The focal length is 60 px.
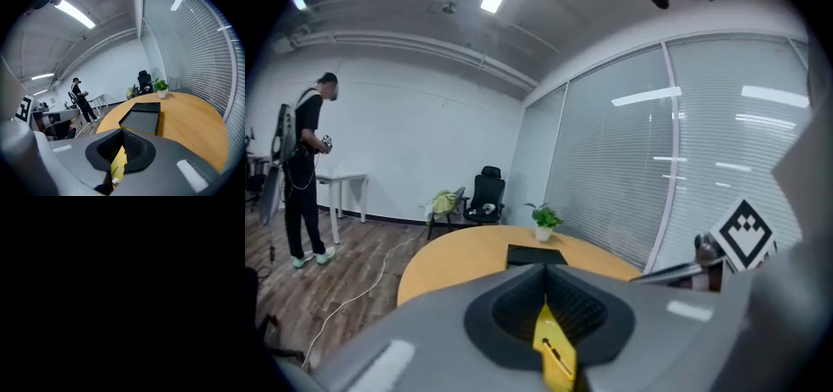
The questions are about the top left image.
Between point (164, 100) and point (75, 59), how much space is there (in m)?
4.29

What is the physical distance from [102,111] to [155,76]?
2.56 m

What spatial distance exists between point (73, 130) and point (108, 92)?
2.14 m

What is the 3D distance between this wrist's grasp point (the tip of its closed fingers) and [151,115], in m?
0.27

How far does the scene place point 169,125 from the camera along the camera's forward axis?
0.26 m

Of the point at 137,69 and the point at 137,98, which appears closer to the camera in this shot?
the point at 137,98

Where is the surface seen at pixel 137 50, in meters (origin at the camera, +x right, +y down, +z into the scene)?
(0.607, -1.889, 1.877)

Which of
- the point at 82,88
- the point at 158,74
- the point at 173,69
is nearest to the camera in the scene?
the point at 173,69

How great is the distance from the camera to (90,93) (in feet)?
10.07

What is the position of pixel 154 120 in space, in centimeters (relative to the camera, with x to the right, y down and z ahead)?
(16.0, 11.3, 26.0)

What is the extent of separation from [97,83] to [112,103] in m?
1.28

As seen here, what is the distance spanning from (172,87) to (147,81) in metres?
1.28

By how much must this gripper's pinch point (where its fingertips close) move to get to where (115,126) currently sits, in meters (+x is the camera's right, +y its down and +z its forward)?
(-0.044, 0.154, 0.298)

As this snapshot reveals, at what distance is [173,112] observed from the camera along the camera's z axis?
1.061 ft

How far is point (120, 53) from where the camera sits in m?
2.06

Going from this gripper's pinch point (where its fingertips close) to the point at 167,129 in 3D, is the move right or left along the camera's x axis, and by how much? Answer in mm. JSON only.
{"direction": "right", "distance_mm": 245}

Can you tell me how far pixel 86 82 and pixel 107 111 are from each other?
6.598 feet

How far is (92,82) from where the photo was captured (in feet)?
9.19

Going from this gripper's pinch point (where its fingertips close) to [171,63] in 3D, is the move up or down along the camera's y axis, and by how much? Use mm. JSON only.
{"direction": "up", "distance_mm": 592}

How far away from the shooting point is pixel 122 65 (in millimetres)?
2244

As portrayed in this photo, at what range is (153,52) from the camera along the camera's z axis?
1081mm

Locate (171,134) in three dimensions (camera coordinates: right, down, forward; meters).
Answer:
(0.236, 0.178, 0.203)

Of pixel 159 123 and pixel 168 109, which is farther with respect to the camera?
pixel 168 109

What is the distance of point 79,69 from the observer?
8.825 ft

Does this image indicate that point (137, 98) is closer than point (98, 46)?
Yes

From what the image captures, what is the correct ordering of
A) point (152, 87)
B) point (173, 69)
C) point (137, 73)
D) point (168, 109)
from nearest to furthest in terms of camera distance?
point (168, 109) → point (173, 69) → point (152, 87) → point (137, 73)

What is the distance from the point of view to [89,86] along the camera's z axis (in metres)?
2.92
